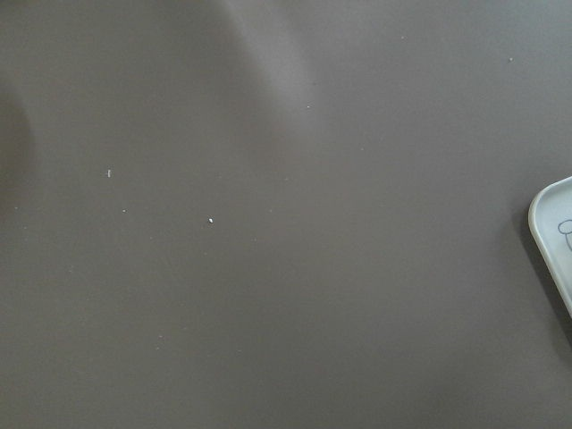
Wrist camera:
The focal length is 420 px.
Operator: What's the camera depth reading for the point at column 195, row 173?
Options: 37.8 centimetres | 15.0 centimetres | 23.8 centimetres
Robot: 37.8 centimetres
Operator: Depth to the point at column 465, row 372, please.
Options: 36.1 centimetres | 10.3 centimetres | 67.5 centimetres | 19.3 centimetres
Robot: 36.1 centimetres
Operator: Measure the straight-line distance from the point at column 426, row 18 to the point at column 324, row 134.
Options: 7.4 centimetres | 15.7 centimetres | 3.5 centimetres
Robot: 15.7 centimetres
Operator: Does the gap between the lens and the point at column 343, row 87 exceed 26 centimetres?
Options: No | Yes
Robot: Yes
